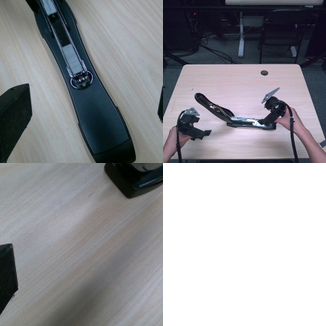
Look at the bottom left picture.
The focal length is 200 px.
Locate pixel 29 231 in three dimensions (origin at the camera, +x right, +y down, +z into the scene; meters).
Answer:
(-0.044, -0.011, 0.173)

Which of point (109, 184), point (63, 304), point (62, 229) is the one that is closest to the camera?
point (63, 304)

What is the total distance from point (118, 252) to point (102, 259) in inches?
0.66

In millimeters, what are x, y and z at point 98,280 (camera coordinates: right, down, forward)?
(14, 31, 165)

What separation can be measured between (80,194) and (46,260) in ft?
0.233

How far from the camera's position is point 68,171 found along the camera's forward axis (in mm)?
197

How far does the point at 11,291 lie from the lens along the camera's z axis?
3.57 inches

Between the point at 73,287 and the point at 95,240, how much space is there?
4.6 cm

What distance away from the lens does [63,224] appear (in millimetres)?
178

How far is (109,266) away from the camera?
0.170 metres

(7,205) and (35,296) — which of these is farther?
(7,205)

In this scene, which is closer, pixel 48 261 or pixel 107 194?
pixel 48 261

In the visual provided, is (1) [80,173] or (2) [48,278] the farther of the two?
(1) [80,173]

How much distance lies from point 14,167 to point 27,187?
0.025m

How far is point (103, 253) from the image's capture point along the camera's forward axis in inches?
6.80

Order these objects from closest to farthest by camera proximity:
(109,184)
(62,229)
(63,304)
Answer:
(63,304)
(62,229)
(109,184)

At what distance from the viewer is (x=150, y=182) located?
0.187 metres

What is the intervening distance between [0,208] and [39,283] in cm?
7.5

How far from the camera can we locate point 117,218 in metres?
0.185

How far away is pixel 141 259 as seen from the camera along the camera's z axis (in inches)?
6.87

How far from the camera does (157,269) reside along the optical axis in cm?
17.3

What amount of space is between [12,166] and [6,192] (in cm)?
3.0

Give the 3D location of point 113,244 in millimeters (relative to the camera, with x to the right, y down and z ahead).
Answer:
(29, 1, 176)
